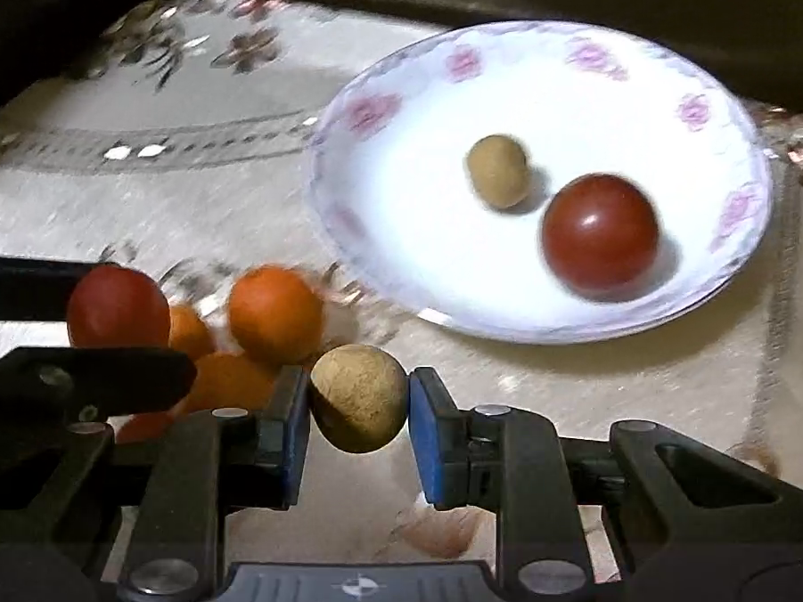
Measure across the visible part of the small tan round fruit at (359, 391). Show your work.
Actual size ≈ 2.3 cm
Edge pixels: (359, 344), (359, 454)
Size in the image = 454 - 344 = 110 px
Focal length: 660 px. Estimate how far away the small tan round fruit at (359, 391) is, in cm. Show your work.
Distance = focal length × actual size / size in the image = 660 × 2.3 / 110 = 13.8 cm
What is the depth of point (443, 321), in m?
0.20
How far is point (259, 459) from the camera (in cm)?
9.7
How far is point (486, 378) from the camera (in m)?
0.21
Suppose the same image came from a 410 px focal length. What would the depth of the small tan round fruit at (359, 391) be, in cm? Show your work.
Distance = focal length × actual size / size in the image = 410 × 2.3 / 110 = 8.6 cm
